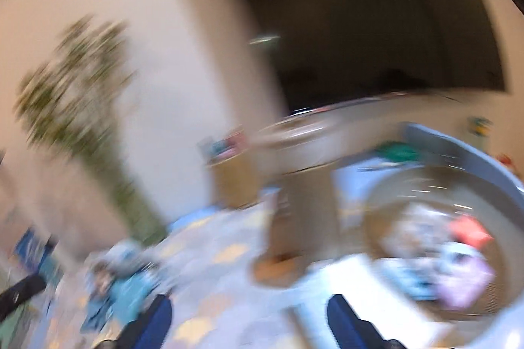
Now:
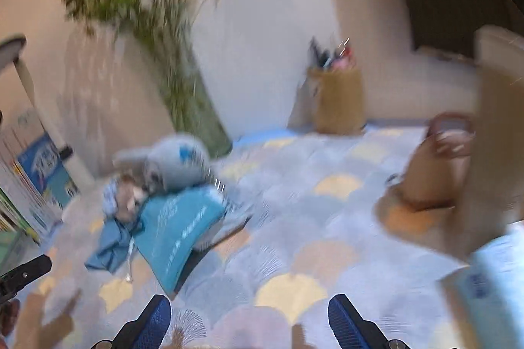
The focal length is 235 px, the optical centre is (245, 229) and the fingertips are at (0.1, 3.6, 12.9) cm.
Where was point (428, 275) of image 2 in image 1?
[275, 307]
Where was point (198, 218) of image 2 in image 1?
[139, 292]
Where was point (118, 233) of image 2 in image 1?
[99, 304]
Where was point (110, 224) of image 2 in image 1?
[93, 299]
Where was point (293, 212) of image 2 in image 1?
[200, 278]
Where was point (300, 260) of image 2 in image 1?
[199, 309]
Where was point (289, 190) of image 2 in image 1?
[200, 262]
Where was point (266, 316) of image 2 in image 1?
[179, 345]
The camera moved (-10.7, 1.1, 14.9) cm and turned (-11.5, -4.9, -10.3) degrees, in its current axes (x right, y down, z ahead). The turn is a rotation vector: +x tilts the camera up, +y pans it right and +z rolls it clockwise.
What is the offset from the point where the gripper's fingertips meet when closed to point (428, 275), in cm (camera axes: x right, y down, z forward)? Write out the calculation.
Same point in image 1: (275, 307)
Lens distortion: too large to triangulate
Estimated depth ~ 15.6 cm
Right of the camera ~ 16.0 cm
Down from the camera ~ 4.1 cm
From the fingertips = (right, down, depth) - fingertips = (16.0, 4.1, 15.6) - (0.1, 3.6, 12.9) = (15.9, 0.5, 2.7) cm
Between the fingers? no
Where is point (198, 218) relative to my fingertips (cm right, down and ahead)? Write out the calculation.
Same point in image 1: (139, 292)
Lens distortion: too large to triangulate
Estimated depth ~ 20.2 cm
Right of the camera ~ -4.2 cm
Down from the camera ~ -1.0 cm
From the fingertips = (right, down, depth) - fingertips = (-4.2, -1.0, 20.2) - (0.1, 3.6, 12.9) = (-4.3, -4.6, 7.3) cm
Between the fingers? no
